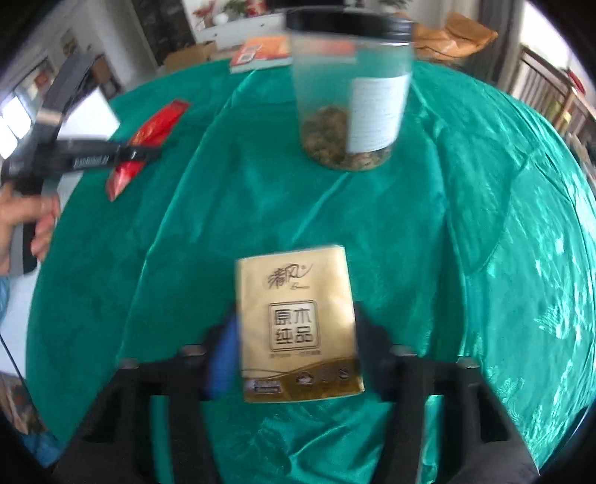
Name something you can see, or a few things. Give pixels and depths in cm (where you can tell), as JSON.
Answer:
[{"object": "packet", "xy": [148, 137], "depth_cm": 18.5}, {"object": "tan tissue pack", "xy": [295, 319], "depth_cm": 9.7}, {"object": "clear jar", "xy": [350, 93]}]

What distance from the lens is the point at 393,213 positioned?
0.145 m

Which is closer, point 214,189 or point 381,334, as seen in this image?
point 381,334

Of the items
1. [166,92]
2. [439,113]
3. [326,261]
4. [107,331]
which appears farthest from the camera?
[166,92]

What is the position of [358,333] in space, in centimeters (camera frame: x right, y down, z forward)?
(2.7, 3.7, 9.1)

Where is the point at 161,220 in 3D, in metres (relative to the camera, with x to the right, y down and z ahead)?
(-0.111, -0.022, 0.167)

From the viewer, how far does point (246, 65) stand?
0.285 meters

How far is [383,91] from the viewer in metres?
0.111

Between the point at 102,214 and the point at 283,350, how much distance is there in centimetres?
24.2

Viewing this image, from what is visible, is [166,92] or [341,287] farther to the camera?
[166,92]

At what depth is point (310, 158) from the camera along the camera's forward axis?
176mm

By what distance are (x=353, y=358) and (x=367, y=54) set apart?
160mm

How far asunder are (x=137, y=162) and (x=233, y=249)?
0.149m

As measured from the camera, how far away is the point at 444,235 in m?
0.132

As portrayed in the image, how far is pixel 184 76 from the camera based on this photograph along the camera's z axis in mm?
341

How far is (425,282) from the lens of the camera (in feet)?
0.401

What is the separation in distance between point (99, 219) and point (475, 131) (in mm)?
440

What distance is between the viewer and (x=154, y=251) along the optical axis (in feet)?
0.506
